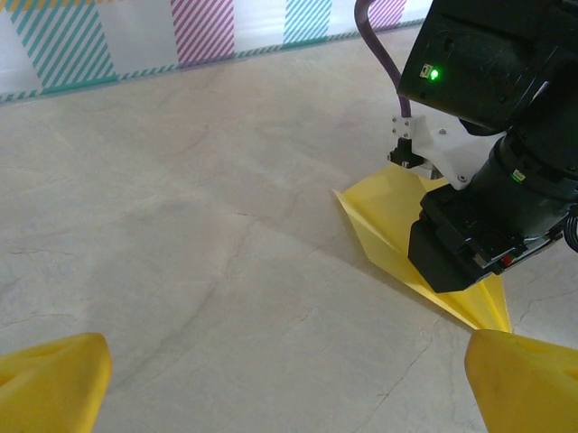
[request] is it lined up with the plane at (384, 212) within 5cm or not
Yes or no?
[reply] no
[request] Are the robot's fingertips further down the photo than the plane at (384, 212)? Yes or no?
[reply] yes
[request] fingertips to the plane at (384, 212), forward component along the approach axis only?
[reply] 24.6cm
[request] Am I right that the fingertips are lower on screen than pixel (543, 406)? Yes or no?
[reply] no
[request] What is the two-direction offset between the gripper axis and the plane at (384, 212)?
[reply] right by 9.8cm; down by 7.5cm
